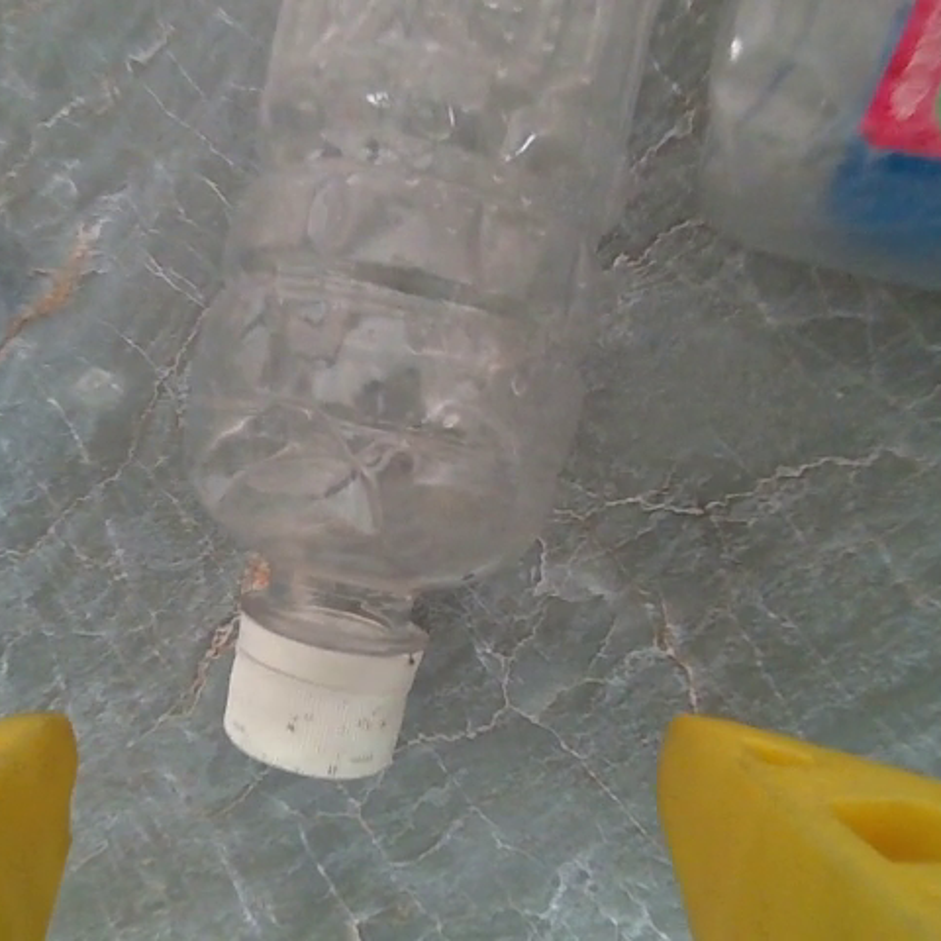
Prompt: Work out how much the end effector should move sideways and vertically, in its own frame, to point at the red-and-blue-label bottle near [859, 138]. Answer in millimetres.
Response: 59 mm to the right; 68 mm up

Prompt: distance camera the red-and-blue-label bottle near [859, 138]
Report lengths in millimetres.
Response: 91 mm

